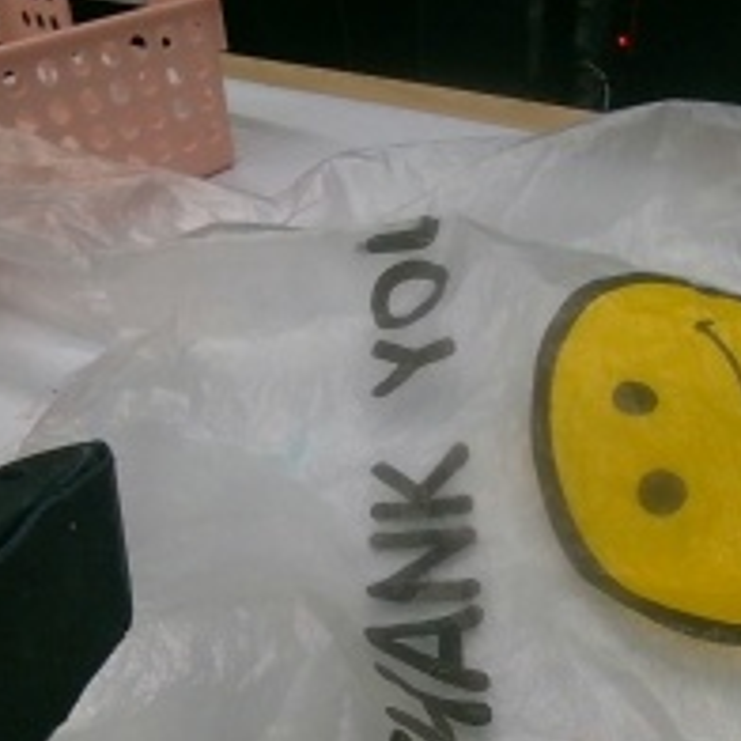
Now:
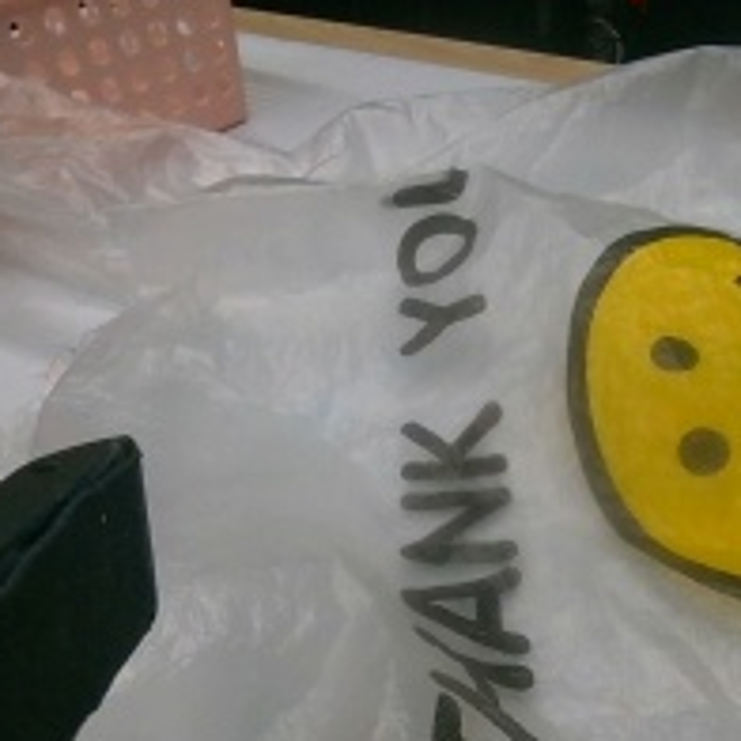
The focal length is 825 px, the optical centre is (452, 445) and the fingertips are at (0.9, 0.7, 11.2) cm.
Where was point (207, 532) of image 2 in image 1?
[175, 572]
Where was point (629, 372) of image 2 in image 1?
[591, 415]
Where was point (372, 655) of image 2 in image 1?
[330, 692]
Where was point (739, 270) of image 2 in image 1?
[697, 316]
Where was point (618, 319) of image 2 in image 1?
[581, 363]
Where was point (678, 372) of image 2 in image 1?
[638, 415]
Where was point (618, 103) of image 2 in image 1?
[587, 154]
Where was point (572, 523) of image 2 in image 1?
[535, 563]
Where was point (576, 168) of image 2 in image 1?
[547, 215]
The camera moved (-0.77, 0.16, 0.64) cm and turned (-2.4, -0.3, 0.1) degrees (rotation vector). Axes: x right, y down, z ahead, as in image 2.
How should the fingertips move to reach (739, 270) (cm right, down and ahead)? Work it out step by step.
Match in image 1: (697, 316)
Lens distortion: small
With the camera's turn undone = (697, 316) rotated by (2.4, 0.3, -0.1) degrees = (703, 280)
Disparity in x = 703 - 739 = -36 px
Pixels from centre = 703 - 452 = 251 px
Depth = (focal length * move right - pixels from centre * move ahead) / disparity = (825 * (-0.77) - 251 * 0.64) / (-36) = (-635.25 - 160.64) / (-36) = -795.89 / (-36) = 22.1 cm
Right of the camera = (x - centre x) * depth / focal length = (739 - 452) * 22.1 / 825 = 7.7 cm
Down from the camera = (y - centre y) * depth / focal length = (270 - 445) * 22.1 / 825 = -4.7 cm
From the fingertips = (right, down, depth) - fingertips = (7.7, -4.7, 22.1) - (0.9, 0.7, 11.2) = (6.8, -5.4, 10.9) cm
Would closing now pinch that exact spot? no
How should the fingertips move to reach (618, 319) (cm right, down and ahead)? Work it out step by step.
Match in image 1: (581, 363)
Lens distortion: small
With the camera's turn undone = (581, 363) rotated by (2.4, 0.3, -0.1) degrees = (586, 328)
Disparity in x = 586 - 618 = -32 px
Pixels from centre = 586 - 452 = 134 px
Depth = (focal length * move right - pixels from centre * move ahead) / disparity = (825 * (-0.77) - 134 * 0.64) / (-32) = (-635.25 - 85.76) / (-32) = -721.01 / (-32) = 22.5 cm
Right of the camera = (x - centre x) * depth / focal length = (618 - 452) * 22.5 / 825 = 4.5 cm
Down from the camera = (y - centre y) * depth / focal length = (319 - 445) * 22.5 / 825 = -3.4 cm
From the fingertips = (right, down, depth) - fingertips = (4.5, -3.4, 22.5) - (0.9, 0.7, 11.2) = (3.6, -4.1, 11.3) cm
Would closing now pinch that exact spot? no
